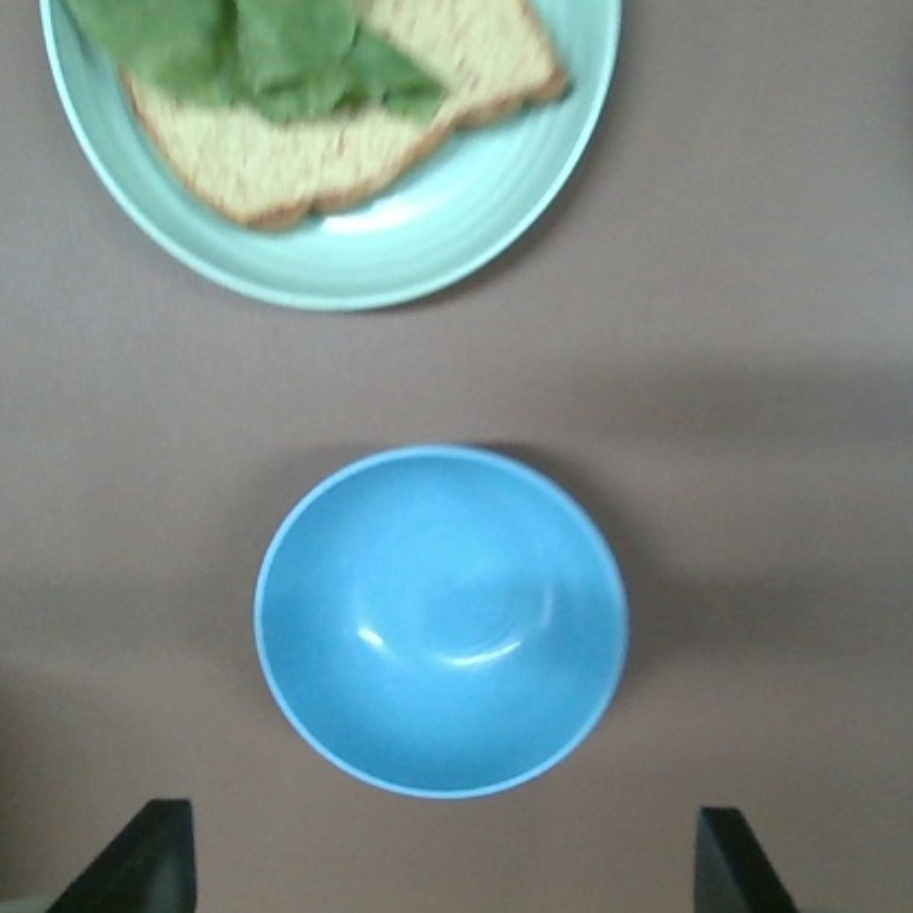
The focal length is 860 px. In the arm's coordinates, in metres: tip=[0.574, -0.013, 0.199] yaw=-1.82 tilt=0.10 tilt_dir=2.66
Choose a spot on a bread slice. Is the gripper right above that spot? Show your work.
Bread slice: pixel (269, 174)
Where the gripper would land: (485, 593)
Gap right in the image ≈ -0.073 m
Gap up in the image ≈ 0.163 m
Image right, in the arm's axes = (cos(yaw), sin(yaw)) = (cos(-1.82), sin(-1.82)) = (-0.247, -0.969)
Image up, in the arm's axes = (-sin(yaw), cos(yaw)) = (0.969, -0.247)
Move = gap right × image right + gap up × image up = -0.073 × (-0.247, -0.969) + 0.163 × (0.969, -0.247) = (0.176, 0.030) m
Goal = tip + move = (0.574, -0.013) + (0.176, 0.030) = (0.750, 0.017) m
Length of the move = √(0.176² + 0.030²) = 0.179 m
Lined up (within 0.02 m)? 0.179 ≥ 0.02, so no
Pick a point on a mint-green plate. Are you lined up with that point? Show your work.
Mint-green plate: pixel (421, 236)
Where the gripper would land: (485, 593)
Gap right in the image ≈ -0.021 m
Gap up in the image ≈ 0.142 m
Image right, in the arm's axes = (cos(yaw), sin(yaw)) = (cos(-1.82), sin(-1.82)) = (-0.247, -0.969)
Image up, in the arm's axes = (-sin(yaw), cos(yaw)) = (0.969, -0.247)
Move = gap right × image right + gap up × image up = -0.021 × (-0.247, -0.969) + 0.142 × (0.969, -0.247) = (0.143, -0.015) m
Goal = tip + move = (0.574, -0.013) + (0.143, -0.015) = (0.717, -0.028) m
Length of the move = √(0.143² + (-0.015)²) = 0.144 m
Lined up (within 0.02 m)? 0.144 ≥ 0.02, so no
